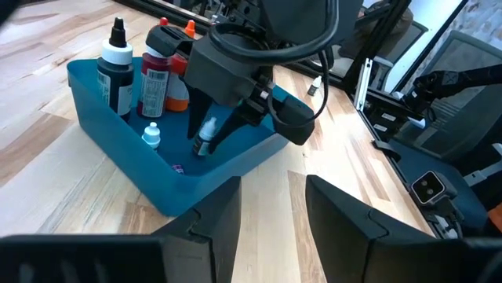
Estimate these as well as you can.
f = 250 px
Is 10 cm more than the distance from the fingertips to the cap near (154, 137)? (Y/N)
N
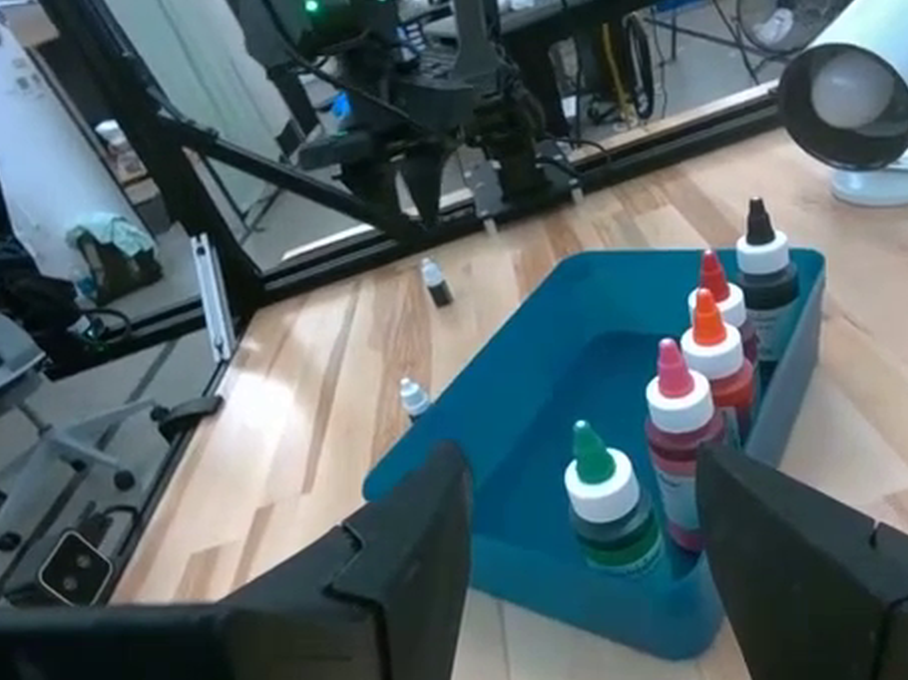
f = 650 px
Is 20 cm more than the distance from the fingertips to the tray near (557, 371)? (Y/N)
N
